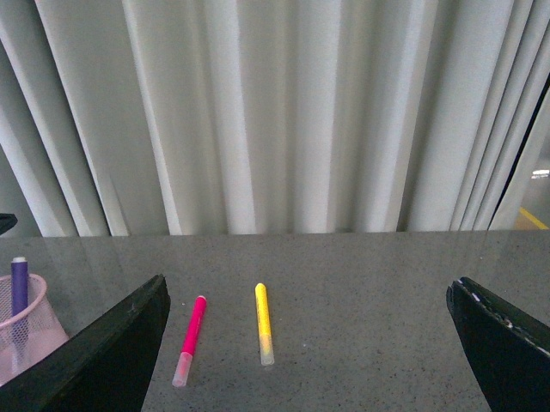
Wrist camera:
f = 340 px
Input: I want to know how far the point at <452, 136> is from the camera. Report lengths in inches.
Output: About 21.8 in
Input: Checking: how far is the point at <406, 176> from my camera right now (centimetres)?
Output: About 65.0 cm
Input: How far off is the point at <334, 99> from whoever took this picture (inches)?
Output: About 20.4 in
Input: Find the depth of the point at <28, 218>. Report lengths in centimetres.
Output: About 67.5 cm
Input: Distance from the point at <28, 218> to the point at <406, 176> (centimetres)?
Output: About 74.5 cm
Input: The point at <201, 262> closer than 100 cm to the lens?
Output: Yes
